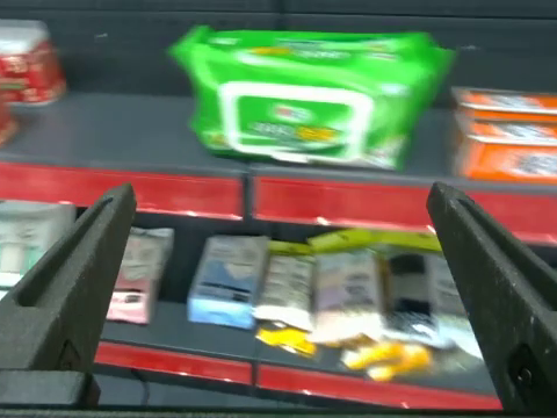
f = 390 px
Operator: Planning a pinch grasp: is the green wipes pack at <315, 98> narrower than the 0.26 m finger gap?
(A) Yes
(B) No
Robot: A
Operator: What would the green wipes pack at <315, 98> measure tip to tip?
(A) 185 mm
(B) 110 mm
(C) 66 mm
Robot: A
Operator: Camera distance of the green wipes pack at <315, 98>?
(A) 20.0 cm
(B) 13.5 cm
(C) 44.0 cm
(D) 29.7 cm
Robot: D
